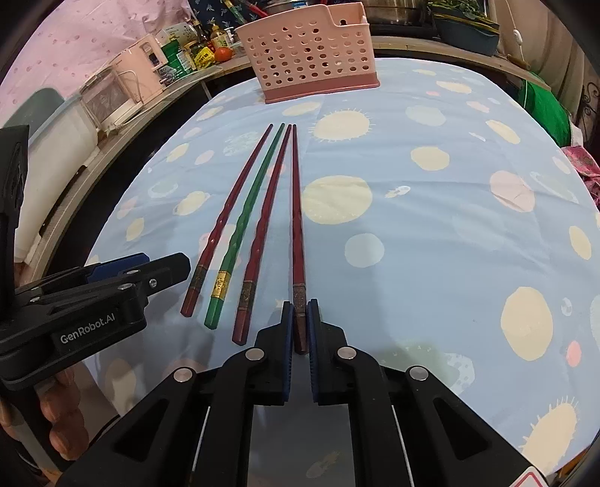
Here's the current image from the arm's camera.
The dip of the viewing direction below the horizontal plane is 53 deg.
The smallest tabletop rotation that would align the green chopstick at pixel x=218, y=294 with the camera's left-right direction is 71 deg.
